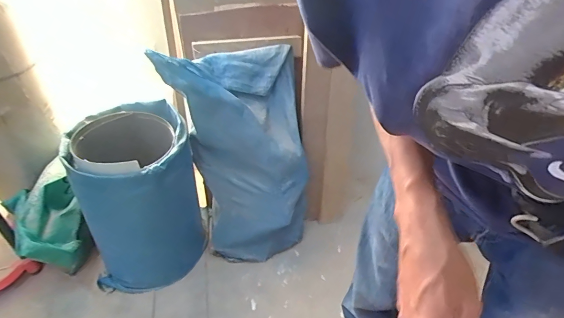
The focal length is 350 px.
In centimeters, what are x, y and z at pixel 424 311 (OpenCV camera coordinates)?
(11.7, 12.5, 29.0)

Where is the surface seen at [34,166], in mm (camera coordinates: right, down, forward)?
(-779, 23, 1110)

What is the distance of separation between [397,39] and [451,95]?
4.8cm

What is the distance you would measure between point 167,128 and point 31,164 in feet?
1.456

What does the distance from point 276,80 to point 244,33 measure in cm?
27.7

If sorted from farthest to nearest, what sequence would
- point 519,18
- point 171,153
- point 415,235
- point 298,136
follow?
point 298,136
point 171,153
point 415,235
point 519,18

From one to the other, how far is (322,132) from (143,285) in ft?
2.571

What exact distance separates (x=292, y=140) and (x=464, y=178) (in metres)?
0.763

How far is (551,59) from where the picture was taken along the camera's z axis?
0.563 ft

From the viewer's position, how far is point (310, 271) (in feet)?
4.208

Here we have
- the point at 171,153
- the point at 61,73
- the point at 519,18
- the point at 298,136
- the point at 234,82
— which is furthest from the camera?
the point at 298,136

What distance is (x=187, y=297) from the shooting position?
111.3 centimetres

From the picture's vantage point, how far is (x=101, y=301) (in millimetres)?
1087

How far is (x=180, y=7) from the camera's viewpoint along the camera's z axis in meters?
1.112

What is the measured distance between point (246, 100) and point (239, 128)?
9.0 cm

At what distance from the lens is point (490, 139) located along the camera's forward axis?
235mm

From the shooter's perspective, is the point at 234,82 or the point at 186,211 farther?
the point at 186,211

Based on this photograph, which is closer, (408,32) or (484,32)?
(484,32)

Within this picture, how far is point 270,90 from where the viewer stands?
1.125 meters

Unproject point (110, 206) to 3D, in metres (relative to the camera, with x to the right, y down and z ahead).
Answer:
(-0.494, 0.137, 1.013)

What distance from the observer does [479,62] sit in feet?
0.624

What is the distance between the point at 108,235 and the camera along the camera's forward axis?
40.89 inches
